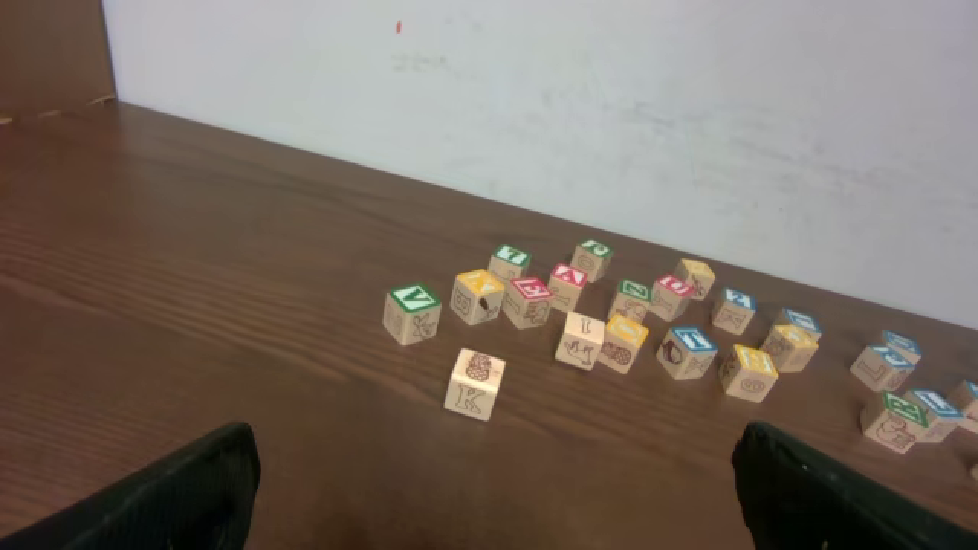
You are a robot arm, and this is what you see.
How far do the arm's fingertips sit from the plain tan block near (x=582, y=341)? Answer: Approx. 282 mm.
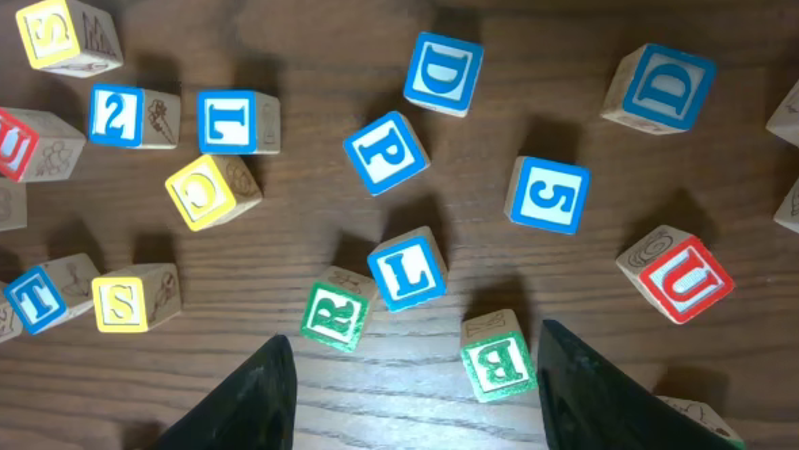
How far do the arm's fingertips sit from the yellow cube near (x=213, y=190)? Answer: Approx. 158 mm.
